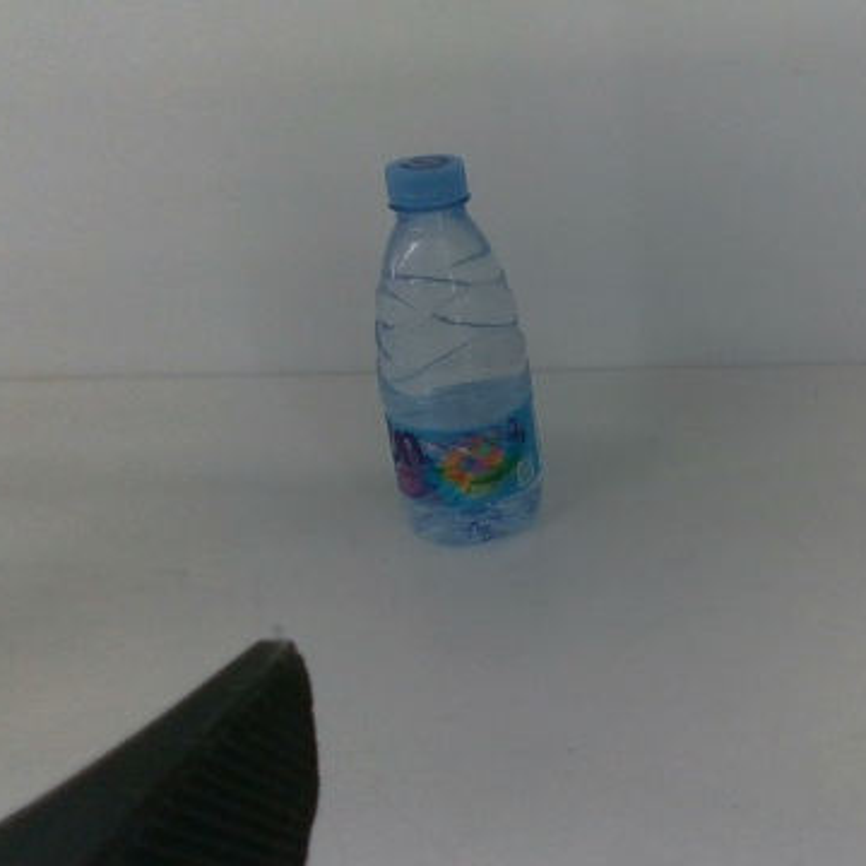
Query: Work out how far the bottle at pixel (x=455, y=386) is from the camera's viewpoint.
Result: 45.1 cm
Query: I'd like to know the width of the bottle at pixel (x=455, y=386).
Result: 6.3 cm
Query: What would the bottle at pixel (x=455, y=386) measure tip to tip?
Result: 16.6 cm
